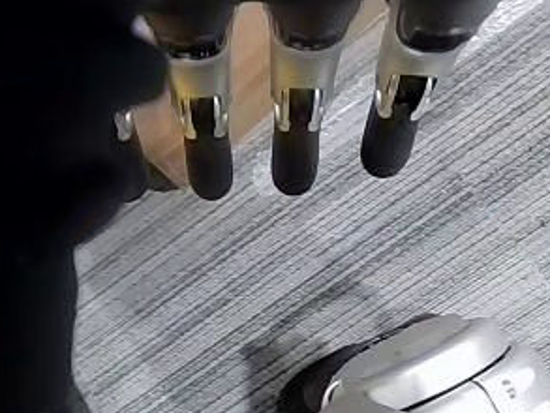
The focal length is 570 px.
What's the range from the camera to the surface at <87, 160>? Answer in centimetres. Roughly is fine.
I'd say 6 cm.
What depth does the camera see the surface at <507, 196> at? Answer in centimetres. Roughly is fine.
I'd estimate 55 cm.
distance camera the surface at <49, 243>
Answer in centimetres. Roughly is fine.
Somewhere near 6 cm.
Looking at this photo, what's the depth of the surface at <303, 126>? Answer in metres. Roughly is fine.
0.17 m from the camera.
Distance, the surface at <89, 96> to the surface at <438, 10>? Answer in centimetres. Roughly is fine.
The distance is about 7 cm.
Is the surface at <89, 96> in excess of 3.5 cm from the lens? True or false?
True
